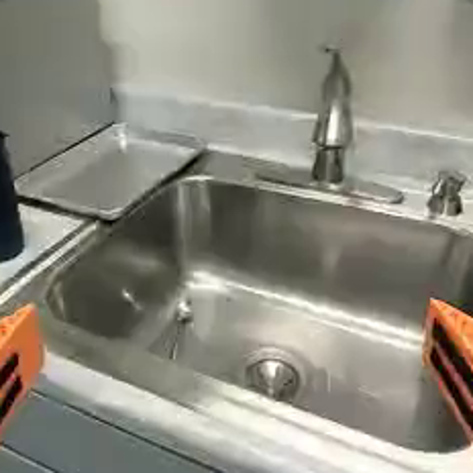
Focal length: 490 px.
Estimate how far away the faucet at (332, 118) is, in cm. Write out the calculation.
True size ≈ 21.4 cm
Edges: (329, 186), (337, 50)
Size in the image = √((337 − 329)² + (186 − 50)²) = 136 px
Distance from the camera = focal length × true size ÷ size in the image = 490 × 21.4 ÷ 136 = 77.1 cm
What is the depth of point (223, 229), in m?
0.883
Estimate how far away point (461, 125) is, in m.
0.799
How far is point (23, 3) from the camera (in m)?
0.756
